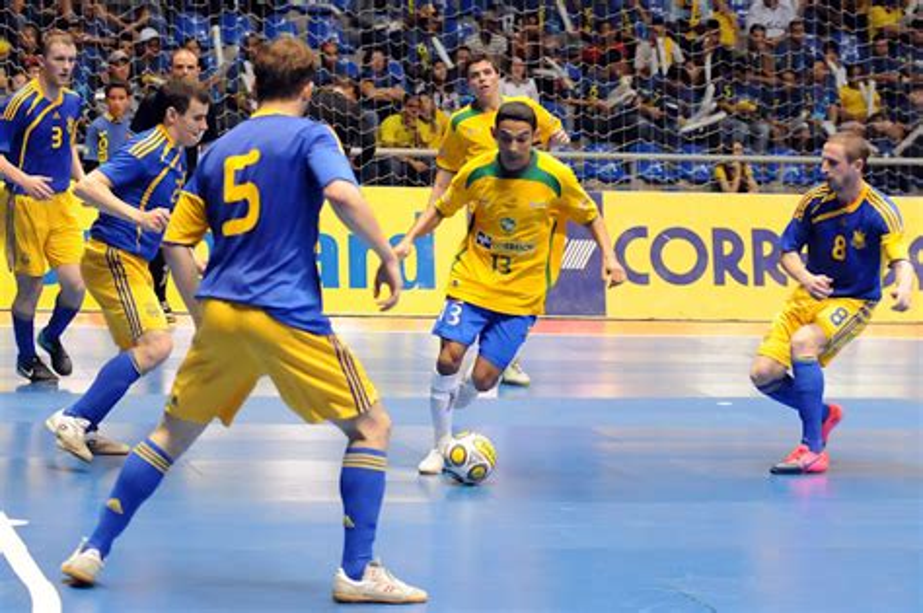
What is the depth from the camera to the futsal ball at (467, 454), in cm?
985.2
